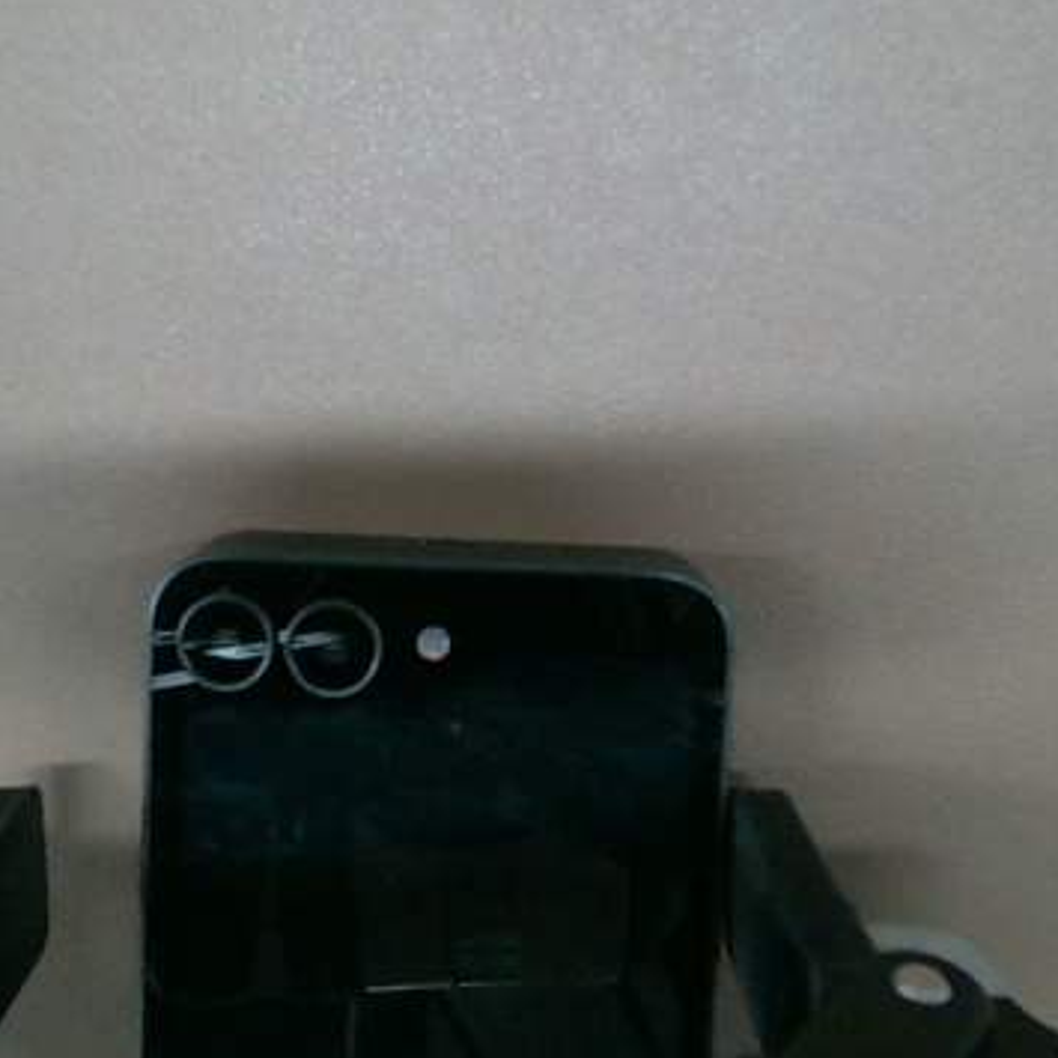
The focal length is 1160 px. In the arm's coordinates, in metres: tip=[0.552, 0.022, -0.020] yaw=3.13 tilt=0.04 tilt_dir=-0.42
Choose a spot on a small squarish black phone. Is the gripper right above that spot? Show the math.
Small squarish black phone: at (433, 847)
Going straight down, the gripper lands at: (386, 816)
Offset right in the picture ≈ 0.009 m
Offset up in the picture ≈ 0.008 m (measured in the arm's xy plane; from this camera angle, the point appears below the landing spot)
Picture right, in the arm's axes = (cos(yaw), sin(yaw)) = (cos(3.13), sin(3.13)) = (-1.000, 0.012)
Picture up, in the arm's axes = (-sin(yaw), cos(yaw)) = (-0.012, -1.000)
Move = offset right × picture right + offset up × picture up = 0.009 × (-1.000, 0.012) + 0.008 × (-0.012, -1.000) = (-0.009, -0.008) m
New position = tip + move = (0.552, 0.022) + (-0.009, -0.008) = (0.543, 0.014) m
Length of the move = √((-0.009)² + (-0.008)²) = 0.012 m
Lined up (within 0.02 m)? 0.012 < 0.02, so yes
